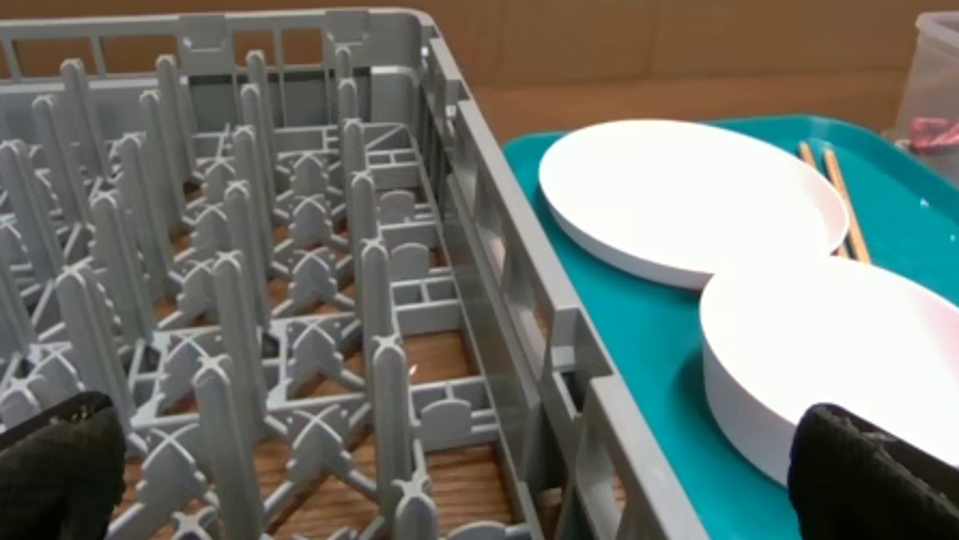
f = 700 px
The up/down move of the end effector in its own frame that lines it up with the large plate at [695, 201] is 13.7 centimeters down.
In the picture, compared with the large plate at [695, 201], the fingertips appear lower.
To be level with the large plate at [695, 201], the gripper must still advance 33.4 centimeters.
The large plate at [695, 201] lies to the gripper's right.
